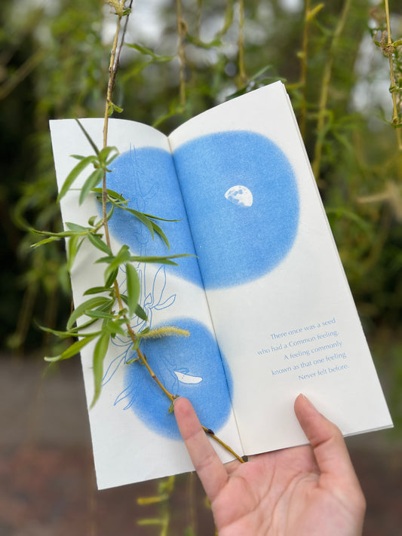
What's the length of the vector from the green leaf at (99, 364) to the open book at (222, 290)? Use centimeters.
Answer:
12
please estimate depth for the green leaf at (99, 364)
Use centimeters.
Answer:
29
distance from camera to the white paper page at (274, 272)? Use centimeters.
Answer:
38
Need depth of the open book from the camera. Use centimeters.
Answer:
39
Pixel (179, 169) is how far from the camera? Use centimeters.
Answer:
41
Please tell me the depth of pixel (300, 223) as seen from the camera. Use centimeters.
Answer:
38
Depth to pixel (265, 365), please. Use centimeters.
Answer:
38
